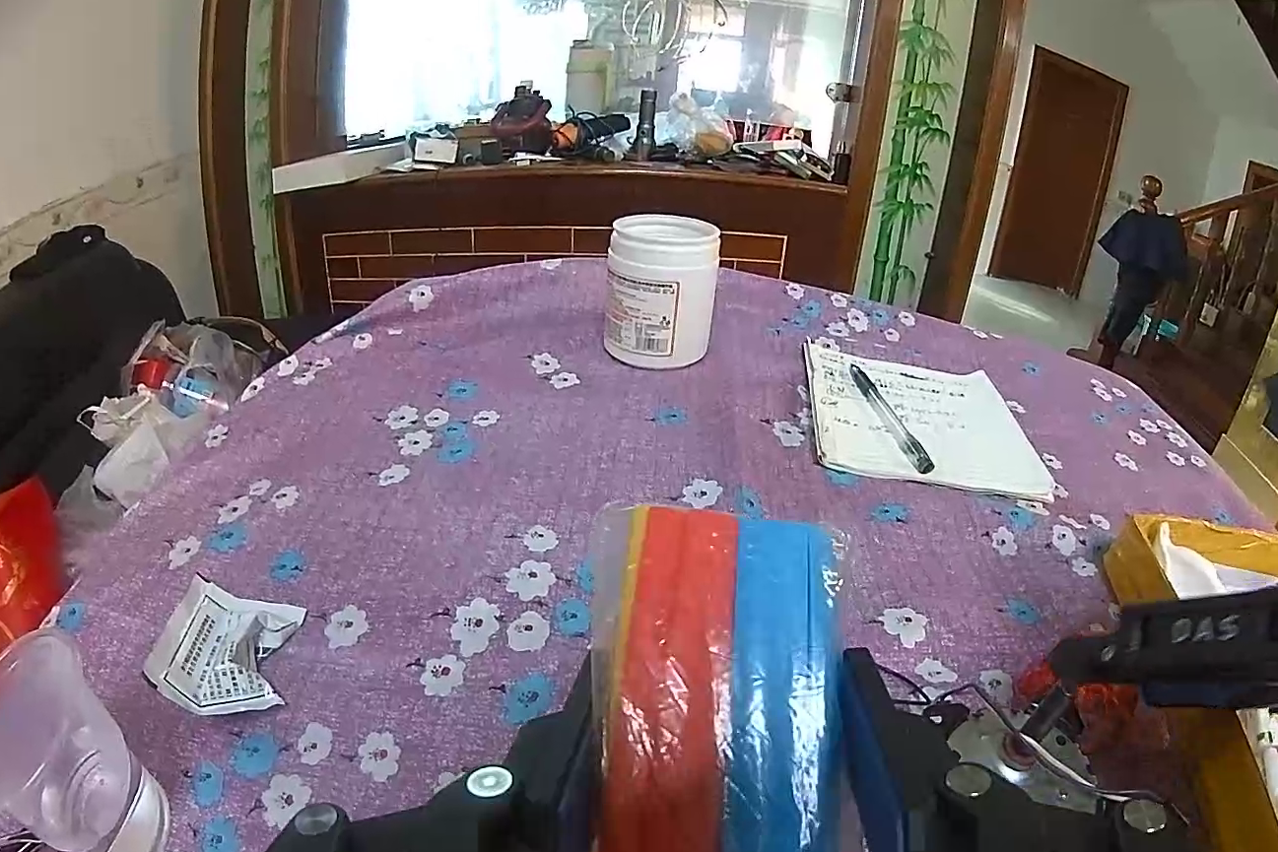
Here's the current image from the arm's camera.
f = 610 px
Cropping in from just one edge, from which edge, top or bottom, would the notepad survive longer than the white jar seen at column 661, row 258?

top

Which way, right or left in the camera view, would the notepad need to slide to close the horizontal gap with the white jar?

left

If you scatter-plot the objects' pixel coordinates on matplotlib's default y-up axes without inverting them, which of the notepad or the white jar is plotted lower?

the white jar

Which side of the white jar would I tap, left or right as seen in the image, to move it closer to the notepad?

left

